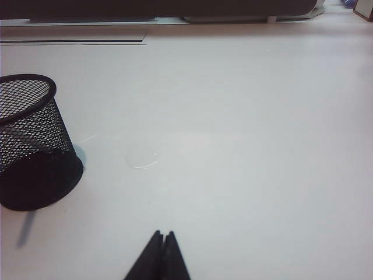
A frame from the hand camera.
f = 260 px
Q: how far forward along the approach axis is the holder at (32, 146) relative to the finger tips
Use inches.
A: 5.1 in
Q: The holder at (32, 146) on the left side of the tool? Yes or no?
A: yes
